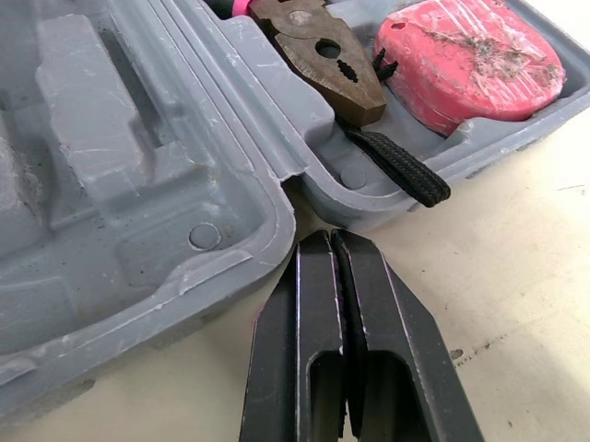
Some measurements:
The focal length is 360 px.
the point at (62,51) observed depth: 10.6 cm
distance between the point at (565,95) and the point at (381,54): 7.2 cm
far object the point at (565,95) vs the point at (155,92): the point at (565,95)
